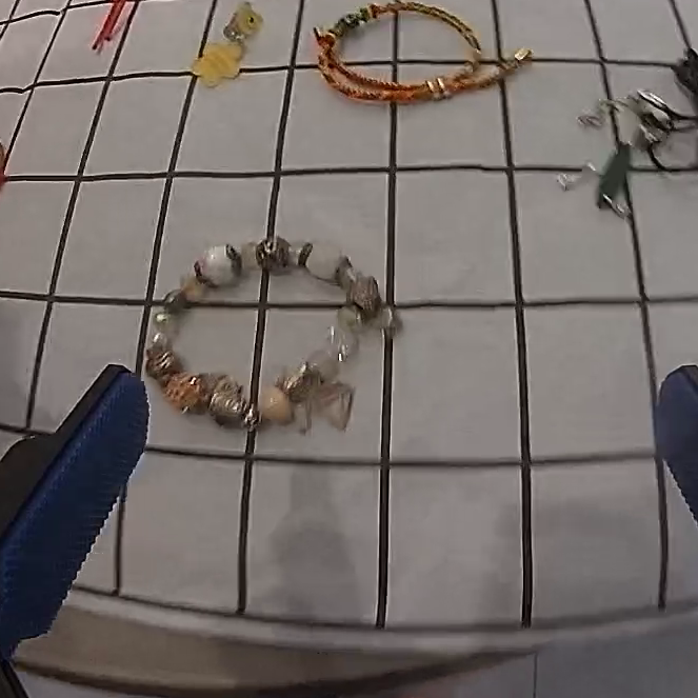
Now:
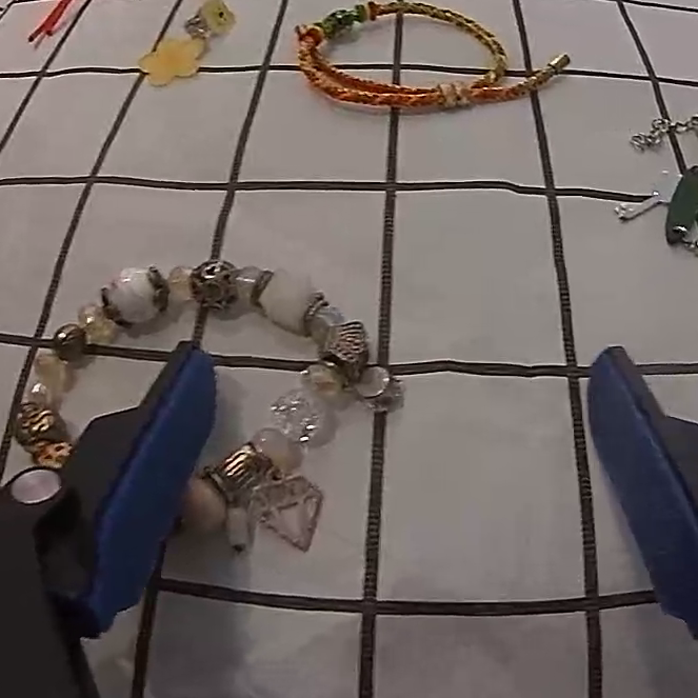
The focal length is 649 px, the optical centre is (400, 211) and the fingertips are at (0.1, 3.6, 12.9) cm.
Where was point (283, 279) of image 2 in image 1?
[319, 248]
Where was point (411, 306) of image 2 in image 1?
[408, 261]
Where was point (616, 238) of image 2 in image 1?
[557, 204]
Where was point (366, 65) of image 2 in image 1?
[371, 61]
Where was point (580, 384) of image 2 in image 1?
[525, 314]
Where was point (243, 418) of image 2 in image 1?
[299, 346]
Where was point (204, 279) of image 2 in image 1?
[265, 252]
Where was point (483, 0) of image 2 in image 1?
out of view
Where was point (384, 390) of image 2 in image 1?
[390, 323]
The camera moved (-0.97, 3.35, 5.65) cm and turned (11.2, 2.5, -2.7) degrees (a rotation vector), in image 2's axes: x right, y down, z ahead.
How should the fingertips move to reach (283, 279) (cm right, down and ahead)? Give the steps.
Same point in image 1: (319, 248)
Lens distortion: small
With the camera's turn undone = (319, 248) rotated by (-11.2, -2.5, 2.7) degrees = (282, 374)
Parallax in y = 374 - 279 = 95 px
Pixels from centre = 374 - 211 = 163 px
Depth = (focal length · move down - pixels from centre · move ahead) / parallax = (649 · 3.35 - 163 · 5.65) / 95 = (2174.15 - 920.95) / 95 = 1253.2 / 95 = 13.2 cm
Right of the camera = (x - centre x) · depth / focal length = (283 - 400) · 13.2 / 649 = -2.4 cm
Down from the camera = (y - centre y) · depth / focal length = (279 - 211) · 13.2 / 649 = 1.4 cm
Offset = (right, down, depth) - fingertips = (-2.4, 1.4, 13.2) - (0.1, 3.6, 12.9) = (-2.5, -2.2, 0.3) cm
Is that point where the fingertips would close? no
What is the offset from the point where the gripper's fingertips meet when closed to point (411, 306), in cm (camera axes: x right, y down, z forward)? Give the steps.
Same point in image 1: (408, 261)
Lens distortion: small
With the camera's turn undone = (408, 261) rotated by (-11.2, -2.5, 2.7) degrees = (374, 392)
Parallax in y = 392 - 306 = 86 px
Pixels from centre = 392 - 211 = 181 px
Depth = (focal length · move down - pixels from centre · move ahead) / parallax = (649 · 3.35 - 181 · 5.65) / 86 = (2174.15 - 1022.65) / 86 = 1151.5 / 86 = 13.4 cm
Right of the camera = (x - centre x) · depth / focal length = (411 - 400) · 13.4 / 649 = 0.2 cm
Down from the camera = (y - centre y) · depth / focal length = (306 - 211) · 13.4 / 649 = 2.0 cm
Offset = (right, down, depth) - fingertips = (0.2, 2.0, 13.4) - (0.1, 3.6, 12.9) = (0.1, -1.6, 0.5) cm
Is that point where the fingertips would close? maybe
